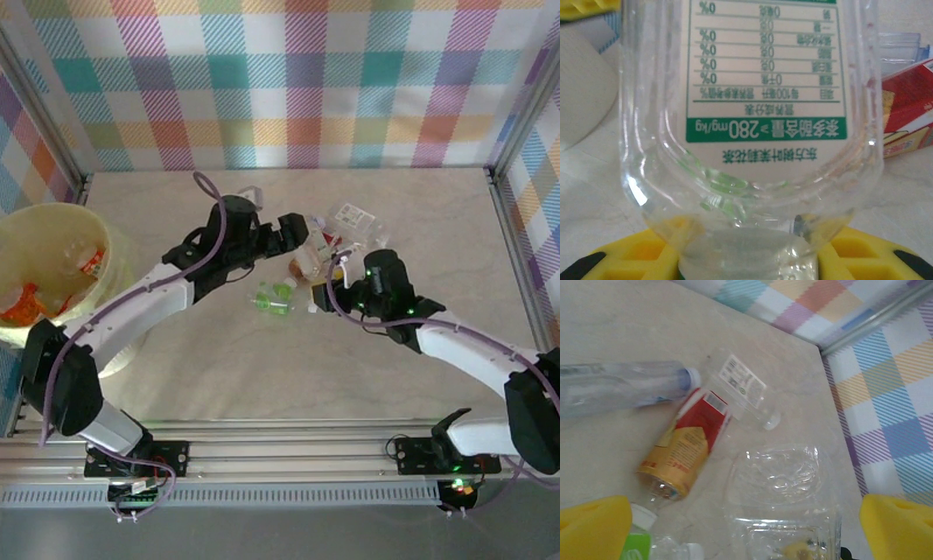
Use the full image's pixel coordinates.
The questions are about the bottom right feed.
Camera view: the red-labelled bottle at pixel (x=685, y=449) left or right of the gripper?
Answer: left
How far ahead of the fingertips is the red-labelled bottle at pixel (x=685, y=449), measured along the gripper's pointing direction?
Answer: approx. 15.3 cm
